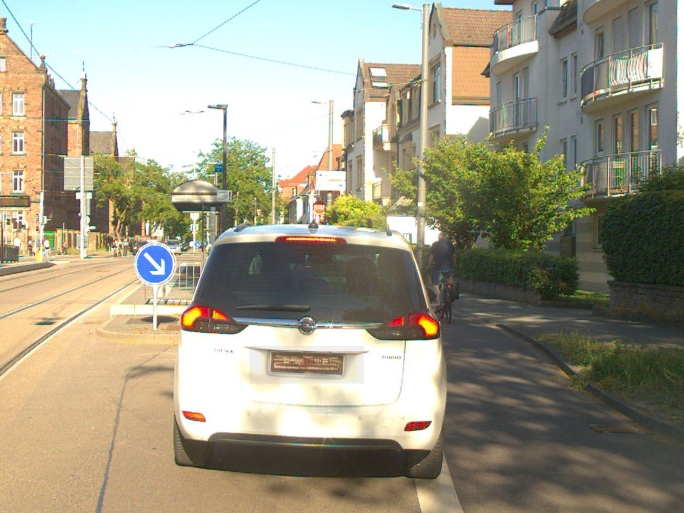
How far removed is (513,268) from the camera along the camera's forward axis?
83.6ft

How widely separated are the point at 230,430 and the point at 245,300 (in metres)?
0.76

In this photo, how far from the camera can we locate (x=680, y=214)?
16848mm

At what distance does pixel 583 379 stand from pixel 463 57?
40809 millimetres

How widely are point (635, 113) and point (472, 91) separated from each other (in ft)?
73.5

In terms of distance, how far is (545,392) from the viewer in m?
10.8

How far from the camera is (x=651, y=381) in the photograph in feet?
34.2

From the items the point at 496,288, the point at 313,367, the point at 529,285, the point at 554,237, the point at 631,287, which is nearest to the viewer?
the point at 313,367

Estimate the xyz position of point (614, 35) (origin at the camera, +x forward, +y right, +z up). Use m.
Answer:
(29.64, 8.25, 6.43)

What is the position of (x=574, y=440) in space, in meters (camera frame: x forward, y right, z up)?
(7.89, 1.86, -1.41)

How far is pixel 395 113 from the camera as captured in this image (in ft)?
212

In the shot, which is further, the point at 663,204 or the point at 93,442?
the point at 663,204

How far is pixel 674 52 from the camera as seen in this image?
1018 inches

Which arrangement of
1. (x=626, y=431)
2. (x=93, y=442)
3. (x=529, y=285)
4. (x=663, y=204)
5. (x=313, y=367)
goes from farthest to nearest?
(x=529, y=285) → (x=663, y=204) → (x=626, y=431) → (x=93, y=442) → (x=313, y=367)

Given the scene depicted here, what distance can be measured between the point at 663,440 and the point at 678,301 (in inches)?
376

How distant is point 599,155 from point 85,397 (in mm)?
24380

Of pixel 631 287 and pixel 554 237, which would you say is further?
pixel 554 237

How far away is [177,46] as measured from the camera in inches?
824

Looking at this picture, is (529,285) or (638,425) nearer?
(638,425)

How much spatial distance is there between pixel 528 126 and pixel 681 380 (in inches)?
1124

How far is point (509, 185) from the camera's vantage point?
96.5 ft

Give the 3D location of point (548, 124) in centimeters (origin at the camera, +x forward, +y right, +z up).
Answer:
(3518, 745, 454)

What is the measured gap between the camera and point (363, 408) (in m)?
5.83
